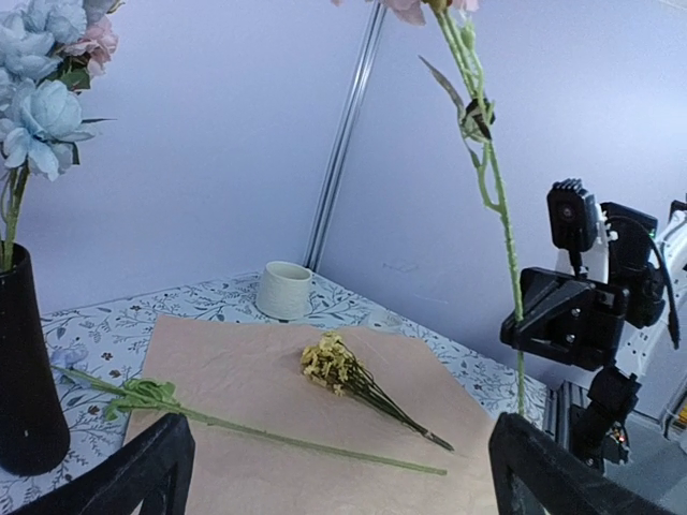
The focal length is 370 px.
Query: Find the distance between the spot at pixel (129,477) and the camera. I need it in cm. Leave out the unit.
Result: 6
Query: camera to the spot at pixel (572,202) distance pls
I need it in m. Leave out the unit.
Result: 0.23
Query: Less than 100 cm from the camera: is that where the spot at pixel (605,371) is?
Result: yes
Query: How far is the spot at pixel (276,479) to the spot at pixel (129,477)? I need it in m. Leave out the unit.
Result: 0.34
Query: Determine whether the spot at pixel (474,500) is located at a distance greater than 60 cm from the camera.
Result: no
